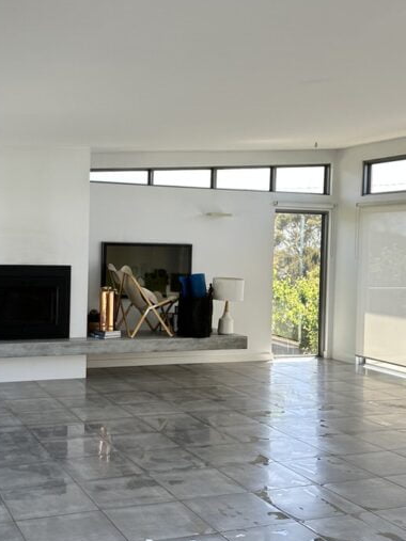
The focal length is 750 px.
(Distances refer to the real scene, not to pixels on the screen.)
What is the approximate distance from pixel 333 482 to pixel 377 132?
15.8ft

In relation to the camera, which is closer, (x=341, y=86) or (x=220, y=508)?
(x=220, y=508)

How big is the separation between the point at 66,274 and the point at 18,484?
12.1 ft

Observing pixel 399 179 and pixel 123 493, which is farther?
pixel 399 179

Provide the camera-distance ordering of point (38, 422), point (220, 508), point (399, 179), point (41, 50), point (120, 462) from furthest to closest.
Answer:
1. point (399, 179)
2. point (38, 422)
3. point (120, 462)
4. point (220, 508)
5. point (41, 50)

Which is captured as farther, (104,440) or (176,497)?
(104,440)

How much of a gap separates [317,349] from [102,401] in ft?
14.7

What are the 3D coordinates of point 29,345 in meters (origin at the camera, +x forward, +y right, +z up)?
(7.62, -1.80, -0.77)

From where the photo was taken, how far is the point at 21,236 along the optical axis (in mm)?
7857

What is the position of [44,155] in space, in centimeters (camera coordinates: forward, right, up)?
(793, -171, 124)

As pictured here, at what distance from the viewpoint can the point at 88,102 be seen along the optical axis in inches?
208

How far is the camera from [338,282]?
35.0ft

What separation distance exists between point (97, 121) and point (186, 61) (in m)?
2.13

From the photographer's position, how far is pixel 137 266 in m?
9.50

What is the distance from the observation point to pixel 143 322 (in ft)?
30.5

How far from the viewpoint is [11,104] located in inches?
201

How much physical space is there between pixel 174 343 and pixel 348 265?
10.2 ft

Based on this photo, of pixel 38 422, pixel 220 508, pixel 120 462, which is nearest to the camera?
pixel 220 508

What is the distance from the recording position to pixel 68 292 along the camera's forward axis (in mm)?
8111

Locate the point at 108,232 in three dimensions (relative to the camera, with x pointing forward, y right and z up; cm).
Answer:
(926, -118, 48)

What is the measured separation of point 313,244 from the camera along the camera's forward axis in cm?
1084

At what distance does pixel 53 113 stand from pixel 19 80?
125cm

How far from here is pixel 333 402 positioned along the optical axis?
25.3ft
